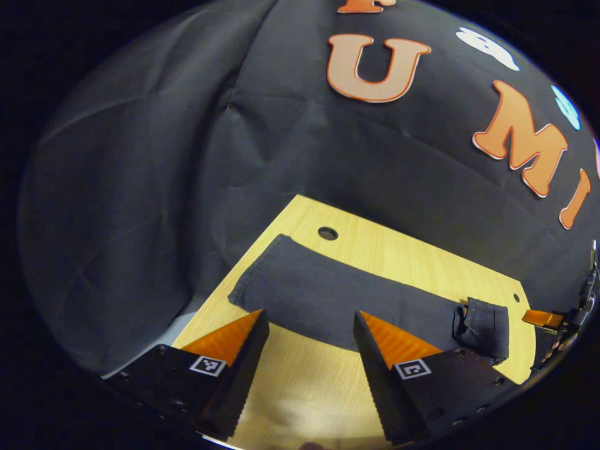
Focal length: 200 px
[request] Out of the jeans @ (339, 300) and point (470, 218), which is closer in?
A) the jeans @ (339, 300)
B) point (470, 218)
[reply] A) the jeans @ (339, 300)
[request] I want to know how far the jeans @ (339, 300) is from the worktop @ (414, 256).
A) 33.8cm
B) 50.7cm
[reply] A) 33.8cm
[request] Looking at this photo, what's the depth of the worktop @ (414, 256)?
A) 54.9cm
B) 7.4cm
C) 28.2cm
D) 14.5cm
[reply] A) 54.9cm
